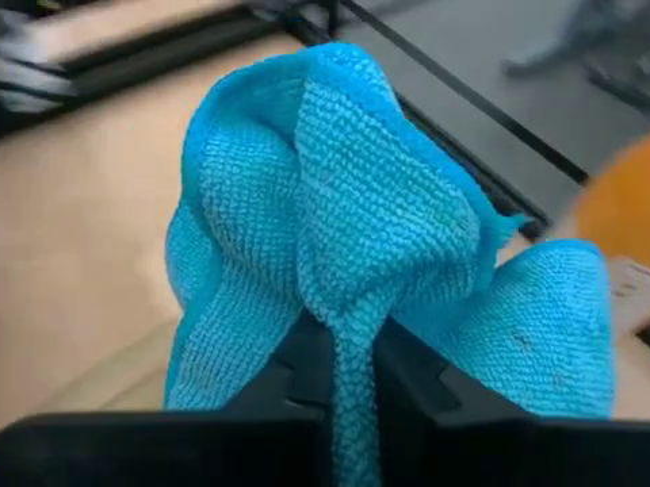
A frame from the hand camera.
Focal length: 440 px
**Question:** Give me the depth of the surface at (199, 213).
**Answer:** Approx. 10.9 cm.

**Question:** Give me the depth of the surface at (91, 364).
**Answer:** Approx. 31.3 cm.

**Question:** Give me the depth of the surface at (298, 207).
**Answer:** Approx. 10.0 cm.

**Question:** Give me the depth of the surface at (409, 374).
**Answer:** Approx. 7.0 cm.

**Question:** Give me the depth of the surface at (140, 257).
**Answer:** Approx. 36.3 cm.

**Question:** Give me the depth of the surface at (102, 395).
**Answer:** Approx. 30.2 cm.

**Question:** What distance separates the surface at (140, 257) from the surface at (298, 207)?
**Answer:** Approx. 30.3 cm.

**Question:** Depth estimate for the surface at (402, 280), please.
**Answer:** Approx. 9.2 cm.

